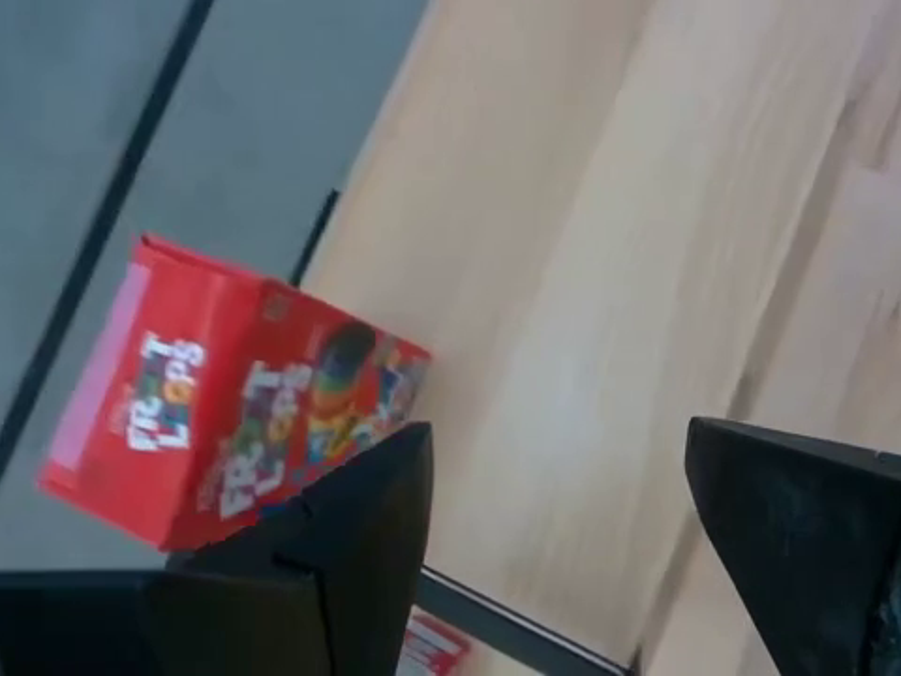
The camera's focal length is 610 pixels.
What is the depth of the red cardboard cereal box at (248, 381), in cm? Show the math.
Actual size ≈ 7.1 cm
Edge pixels: (174, 548), (291, 287)
Size in the image = √((291 − 174)² + (548 − 287)²) = 286 px
Depth = focal length × actual size ÷ size in the image = 610 × 7.1 ÷ 286 = 15.1 cm
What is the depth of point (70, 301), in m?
1.586
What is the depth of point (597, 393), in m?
0.247
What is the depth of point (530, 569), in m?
0.241
